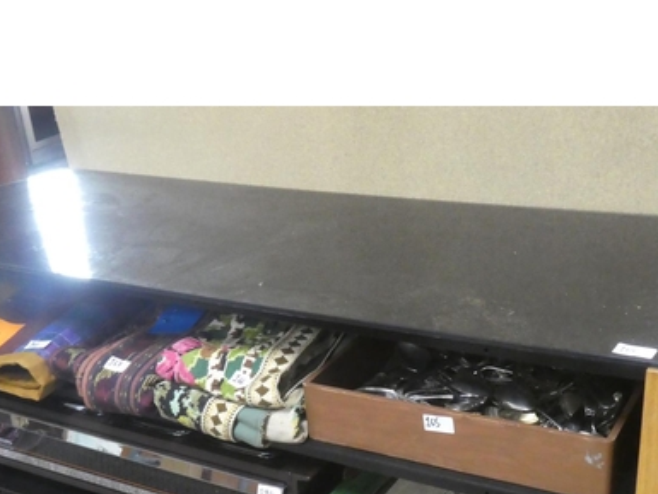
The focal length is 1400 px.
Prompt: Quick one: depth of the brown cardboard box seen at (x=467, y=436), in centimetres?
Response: About 188.9 centimetres from the camera.

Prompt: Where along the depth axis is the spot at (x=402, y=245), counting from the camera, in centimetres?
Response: Roughly 211.4 centimetres.

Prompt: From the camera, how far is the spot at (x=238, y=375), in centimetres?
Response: Estimated at 206.4 centimetres.

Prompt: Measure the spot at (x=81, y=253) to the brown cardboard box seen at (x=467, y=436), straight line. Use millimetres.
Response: About 707 millimetres.

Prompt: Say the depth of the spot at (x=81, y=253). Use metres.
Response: The spot at (x=81, y=253) sits about 2.191 metres away.

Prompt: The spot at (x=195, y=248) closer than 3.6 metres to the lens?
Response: Yes.

